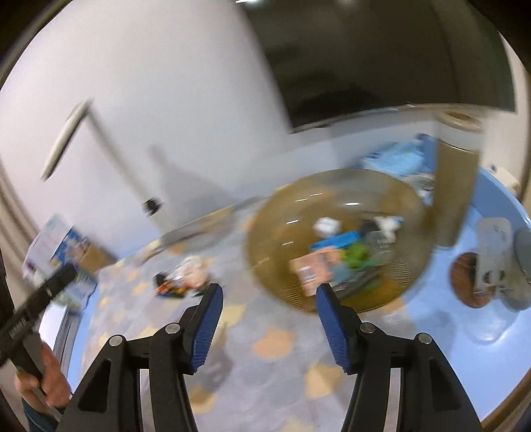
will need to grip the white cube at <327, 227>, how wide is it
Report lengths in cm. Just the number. 4.6
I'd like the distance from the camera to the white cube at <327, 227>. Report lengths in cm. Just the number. 32.4
